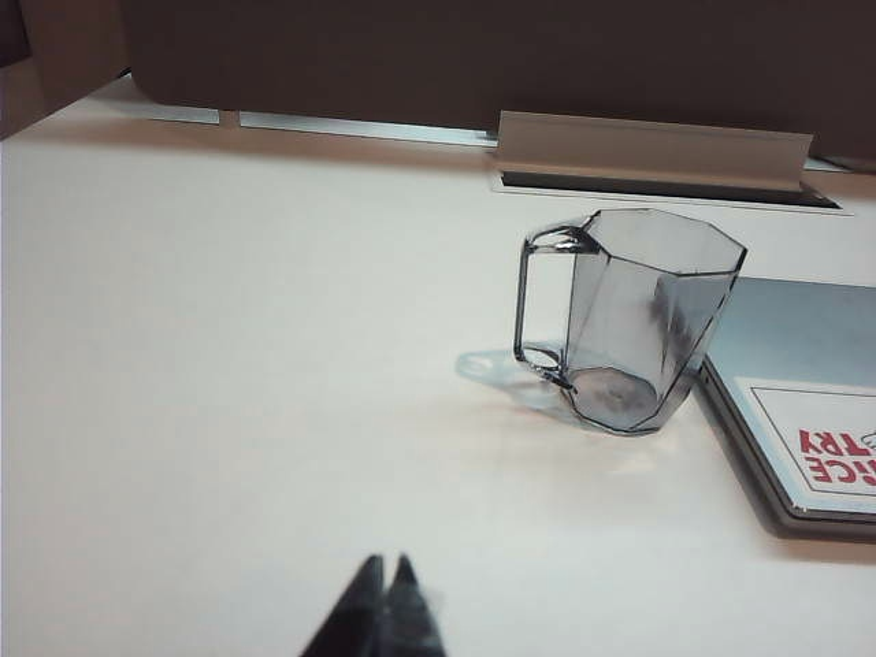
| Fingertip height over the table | 138 millimeters |
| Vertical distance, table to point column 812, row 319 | 21 millimeters |
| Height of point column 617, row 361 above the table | 47 millimeters |
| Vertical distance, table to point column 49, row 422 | 0 millimeters |
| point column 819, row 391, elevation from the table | 21 millimeters |
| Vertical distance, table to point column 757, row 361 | 22 millimeters |
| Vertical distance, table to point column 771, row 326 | 21 millimeters |
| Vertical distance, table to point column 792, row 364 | 21 millimeters |
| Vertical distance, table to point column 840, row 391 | 21 millimeters |
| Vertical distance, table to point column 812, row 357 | 22 millimeters |
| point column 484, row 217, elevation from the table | 0 millimeters |
